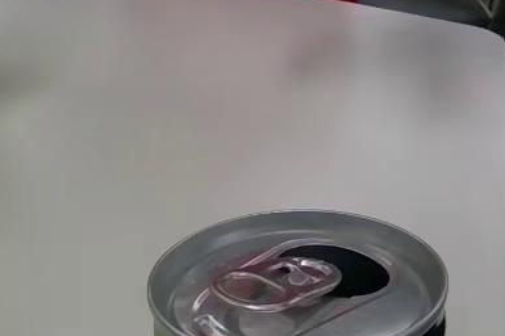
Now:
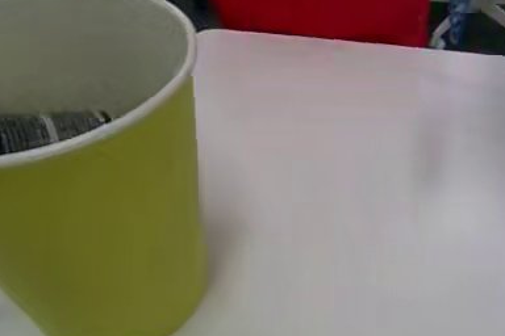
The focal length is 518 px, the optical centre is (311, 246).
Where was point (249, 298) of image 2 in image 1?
[17, 137]
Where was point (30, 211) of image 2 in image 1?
out of view
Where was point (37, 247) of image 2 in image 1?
out of view
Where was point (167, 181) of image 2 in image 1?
out of view
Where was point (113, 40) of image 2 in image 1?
out of view
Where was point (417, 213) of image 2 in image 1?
[276, 96]
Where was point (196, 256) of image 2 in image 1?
out of view
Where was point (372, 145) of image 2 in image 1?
[241, 45]
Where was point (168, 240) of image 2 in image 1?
out of view
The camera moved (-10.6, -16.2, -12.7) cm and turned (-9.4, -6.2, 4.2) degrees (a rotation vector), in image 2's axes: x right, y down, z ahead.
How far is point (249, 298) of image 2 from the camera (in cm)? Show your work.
Match in image 1: (17, 137)
Lens distortion: small
Corrected for the turn = (17, 137) rotated by (9.4, 6.2, -4.2) degrees = (66, 73)
Parallax in y = 73 - 298 = -225 px
Pixels from centre = 73 - 246 = -173 px
Depth = (focal length * move down - pixels from centre * move ahead) / parallax = (518 * (-16.2) - (-173) * (-12.7)) / (-225) = (-8391.6 - 2197.1) / (-225) = -10588.7 / (-225) = 47.1 cm
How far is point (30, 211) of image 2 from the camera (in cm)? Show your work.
Match in image 1: out of view, so can't triangulate
Depth: about 27.5 cm
